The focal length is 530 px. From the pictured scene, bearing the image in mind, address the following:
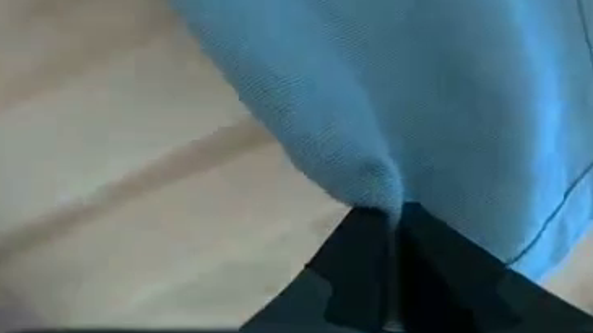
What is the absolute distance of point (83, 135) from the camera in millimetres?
144

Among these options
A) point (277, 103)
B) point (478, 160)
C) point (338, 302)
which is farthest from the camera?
point (478, 160)

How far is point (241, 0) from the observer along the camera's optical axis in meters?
0.118

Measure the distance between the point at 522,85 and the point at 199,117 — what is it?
0.089 meters

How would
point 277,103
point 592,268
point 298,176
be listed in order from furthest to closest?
point 592,268, point 298,176, point 277,103

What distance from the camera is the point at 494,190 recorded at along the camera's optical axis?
0.458ft

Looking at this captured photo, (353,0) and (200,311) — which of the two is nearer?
(353,0)

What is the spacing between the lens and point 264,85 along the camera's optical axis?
0.114 meters

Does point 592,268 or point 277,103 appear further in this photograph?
point 592,268

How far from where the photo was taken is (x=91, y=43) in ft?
0.428

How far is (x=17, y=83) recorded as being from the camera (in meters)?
0.133

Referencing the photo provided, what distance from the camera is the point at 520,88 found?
138mm

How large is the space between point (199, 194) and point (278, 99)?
2.27 inches

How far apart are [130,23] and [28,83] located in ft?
0.097

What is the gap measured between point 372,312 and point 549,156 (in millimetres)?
113

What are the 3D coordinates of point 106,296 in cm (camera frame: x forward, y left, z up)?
(17.9, 6.1, -4.2)

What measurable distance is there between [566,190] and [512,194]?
3.7cm

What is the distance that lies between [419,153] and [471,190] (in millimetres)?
20

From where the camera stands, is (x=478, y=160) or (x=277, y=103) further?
(x=478, y=160)

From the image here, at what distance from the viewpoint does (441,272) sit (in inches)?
2.87

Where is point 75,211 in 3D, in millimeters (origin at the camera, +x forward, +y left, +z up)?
(159, 63, -13)

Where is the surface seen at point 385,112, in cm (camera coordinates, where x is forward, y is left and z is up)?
(12.9, -2.2, 1.3)

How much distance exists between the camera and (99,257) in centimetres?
17.0
